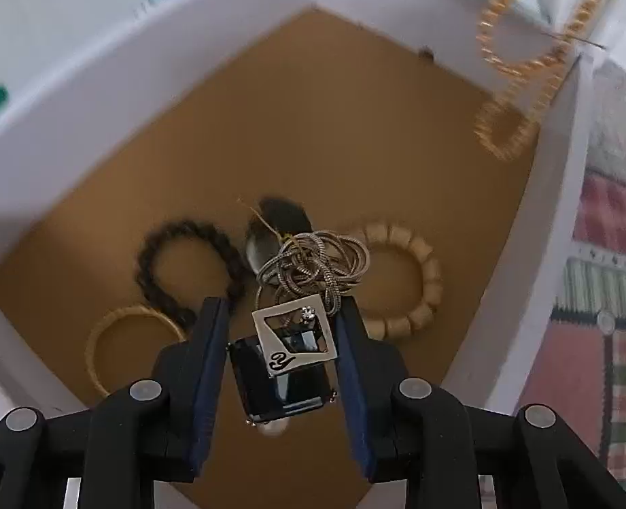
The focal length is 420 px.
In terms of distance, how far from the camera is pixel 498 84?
0.37 meters

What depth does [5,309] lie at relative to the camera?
0.23 m

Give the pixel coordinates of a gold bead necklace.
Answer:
(532, 39)

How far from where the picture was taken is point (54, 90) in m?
0.20

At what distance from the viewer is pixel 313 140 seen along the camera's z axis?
1.062 feet

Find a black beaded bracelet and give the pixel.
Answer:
[188, 269]

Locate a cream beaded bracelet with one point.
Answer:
(405, 290)

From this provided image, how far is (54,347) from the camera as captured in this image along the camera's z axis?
22.6cm

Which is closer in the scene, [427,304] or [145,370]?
[145,370]

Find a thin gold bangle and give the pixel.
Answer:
(130, 345)

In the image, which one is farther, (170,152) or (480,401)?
(170,152)

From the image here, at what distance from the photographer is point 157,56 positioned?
0.27 meters

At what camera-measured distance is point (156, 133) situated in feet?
1.00

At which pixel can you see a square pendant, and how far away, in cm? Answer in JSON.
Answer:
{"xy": [295, 341], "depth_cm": 11.4}

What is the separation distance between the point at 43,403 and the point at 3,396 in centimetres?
3.8

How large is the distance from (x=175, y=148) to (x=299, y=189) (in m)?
0.10

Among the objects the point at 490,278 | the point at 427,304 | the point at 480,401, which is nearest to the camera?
the point at 480,401

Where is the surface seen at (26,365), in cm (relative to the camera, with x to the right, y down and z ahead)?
(-15.4, 6.6, 18.6)

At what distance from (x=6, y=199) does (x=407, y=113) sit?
327mm

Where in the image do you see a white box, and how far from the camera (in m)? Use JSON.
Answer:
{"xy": [116, 73], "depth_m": 0.244}

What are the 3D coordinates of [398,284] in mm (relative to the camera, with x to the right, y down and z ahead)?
(57, 21, 274)

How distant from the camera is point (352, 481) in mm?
221

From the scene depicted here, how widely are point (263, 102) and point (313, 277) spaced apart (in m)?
0.25
